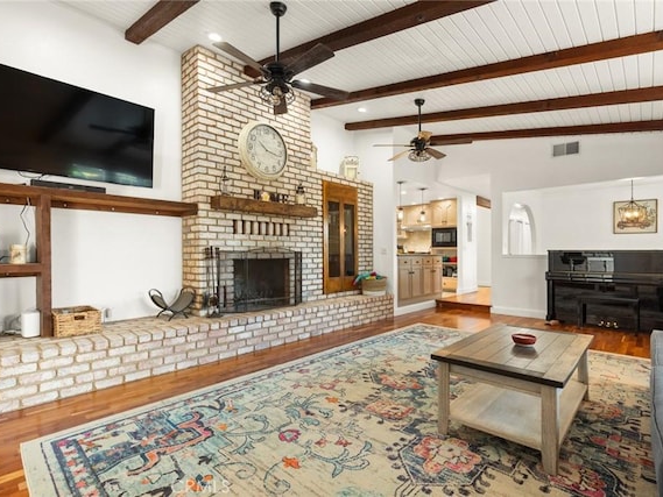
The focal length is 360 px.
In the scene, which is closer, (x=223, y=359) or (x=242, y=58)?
(x=242, y=58)

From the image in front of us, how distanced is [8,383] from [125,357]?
0.77m

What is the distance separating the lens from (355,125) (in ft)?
20.9

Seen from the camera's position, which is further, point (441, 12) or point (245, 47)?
point (245, 47)

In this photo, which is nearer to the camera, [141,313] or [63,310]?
[63,310]

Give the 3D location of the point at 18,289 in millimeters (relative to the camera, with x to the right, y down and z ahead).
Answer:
(-2737, 356, 3042)

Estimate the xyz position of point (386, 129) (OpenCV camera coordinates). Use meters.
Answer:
(0.97, -2.12, 6.42)

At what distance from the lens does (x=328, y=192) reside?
572 centimetres

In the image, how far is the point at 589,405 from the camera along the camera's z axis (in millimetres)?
2720

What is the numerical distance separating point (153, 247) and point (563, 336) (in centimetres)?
401

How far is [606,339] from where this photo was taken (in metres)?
4.84

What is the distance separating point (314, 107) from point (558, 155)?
416 cm

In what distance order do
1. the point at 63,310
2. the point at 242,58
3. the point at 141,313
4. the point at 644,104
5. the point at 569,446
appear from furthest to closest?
the point at 644,104 > the point at 141,313 > the point at 63,310 > the point at 242,58 > the point at 569,446

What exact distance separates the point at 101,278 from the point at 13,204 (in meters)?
0.97

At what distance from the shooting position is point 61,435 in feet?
7.07

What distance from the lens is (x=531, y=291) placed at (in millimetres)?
6360

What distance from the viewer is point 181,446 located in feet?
6.75

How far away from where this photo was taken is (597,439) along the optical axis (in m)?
2.23

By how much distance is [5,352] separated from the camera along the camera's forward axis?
2.53 m

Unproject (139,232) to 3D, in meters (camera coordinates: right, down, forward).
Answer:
(-2.08, -0.18, 3.81)

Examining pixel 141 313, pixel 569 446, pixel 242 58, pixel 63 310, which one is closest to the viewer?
pixel 569 446

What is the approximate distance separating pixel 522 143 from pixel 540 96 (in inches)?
76.3

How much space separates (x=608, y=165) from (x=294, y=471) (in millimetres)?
6407
